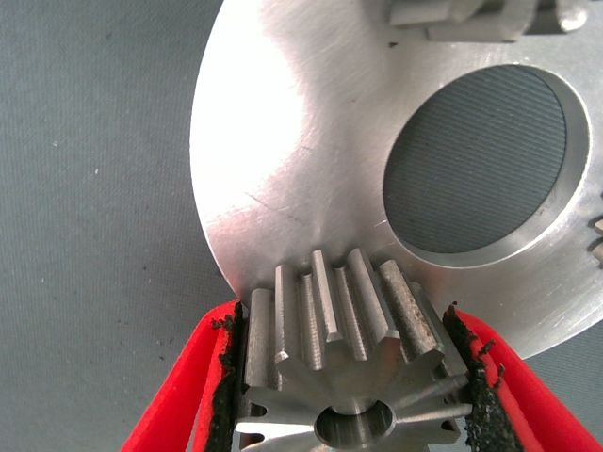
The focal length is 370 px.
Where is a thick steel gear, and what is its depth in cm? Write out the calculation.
Location: (354, 367)
Edge pixels: (247, 349), (456, 351)
Apparent size = √((456 − 247)² + (351 − 349)²) = 209 px
Real size ≈ 4.3 cm
Depth = focal length × real size / apparent size = 370 × 4.3 / 209 = 7.6 cm
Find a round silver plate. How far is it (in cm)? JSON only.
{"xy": [306, 96], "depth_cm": 7.6}
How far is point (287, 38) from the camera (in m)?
0.071
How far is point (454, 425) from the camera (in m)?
0.082
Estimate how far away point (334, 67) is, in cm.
7.4
